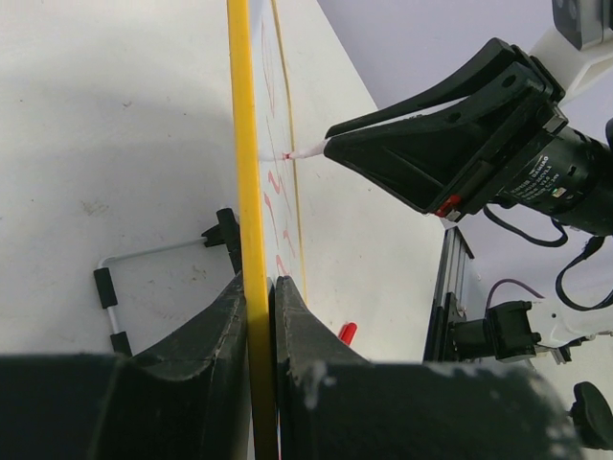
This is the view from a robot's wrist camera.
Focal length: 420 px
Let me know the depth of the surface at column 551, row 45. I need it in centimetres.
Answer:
It's roughly 24.1 cm from the lens.
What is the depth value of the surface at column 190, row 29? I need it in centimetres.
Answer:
Depth: 43.2 cm.
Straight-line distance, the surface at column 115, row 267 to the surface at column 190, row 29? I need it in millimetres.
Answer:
Somewhere around 281 mm.
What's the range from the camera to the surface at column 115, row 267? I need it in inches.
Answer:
I'd estimate 11.2 in.
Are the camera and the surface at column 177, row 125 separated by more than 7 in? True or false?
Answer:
true
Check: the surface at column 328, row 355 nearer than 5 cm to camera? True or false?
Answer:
false
